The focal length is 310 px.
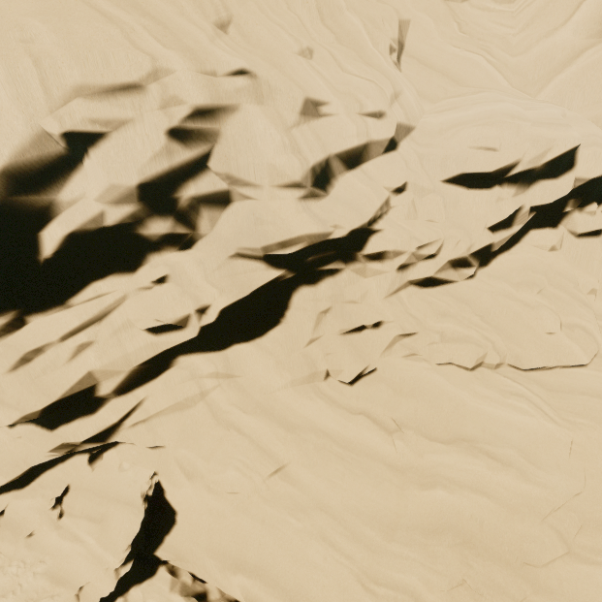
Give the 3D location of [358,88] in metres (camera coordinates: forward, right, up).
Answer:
(9.21, 1.68, 6.26)

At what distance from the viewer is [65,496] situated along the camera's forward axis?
1096 cm

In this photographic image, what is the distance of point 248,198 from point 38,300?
20.7ft

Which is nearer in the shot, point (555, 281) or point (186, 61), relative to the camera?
point (186, 61)

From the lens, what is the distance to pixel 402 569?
8.68 m

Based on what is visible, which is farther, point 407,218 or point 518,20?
point 518,20

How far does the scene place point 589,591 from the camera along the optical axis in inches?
321

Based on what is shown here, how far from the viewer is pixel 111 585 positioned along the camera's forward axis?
921cm

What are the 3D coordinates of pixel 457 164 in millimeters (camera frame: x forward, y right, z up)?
(9844, 4907, 4300)

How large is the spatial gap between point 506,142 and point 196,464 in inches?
558

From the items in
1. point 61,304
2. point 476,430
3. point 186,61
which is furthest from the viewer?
point 476,430

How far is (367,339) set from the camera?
11147 millimetres

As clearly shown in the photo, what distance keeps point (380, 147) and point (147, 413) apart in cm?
1140

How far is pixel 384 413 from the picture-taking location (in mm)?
10976

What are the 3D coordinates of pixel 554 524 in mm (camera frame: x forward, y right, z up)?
(8597, 6966, -6172)

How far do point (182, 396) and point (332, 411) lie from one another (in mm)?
5213

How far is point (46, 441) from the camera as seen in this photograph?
9.82 meters

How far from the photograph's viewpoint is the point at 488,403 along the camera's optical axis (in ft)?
33.8

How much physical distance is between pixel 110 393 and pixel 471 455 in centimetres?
1139

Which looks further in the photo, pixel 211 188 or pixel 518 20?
pixel 518 20

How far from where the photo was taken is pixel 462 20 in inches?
497

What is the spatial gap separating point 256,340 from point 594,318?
12.0 metres

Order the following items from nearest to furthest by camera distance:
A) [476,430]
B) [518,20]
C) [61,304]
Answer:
[61,304] → [476,430] → [518,20]
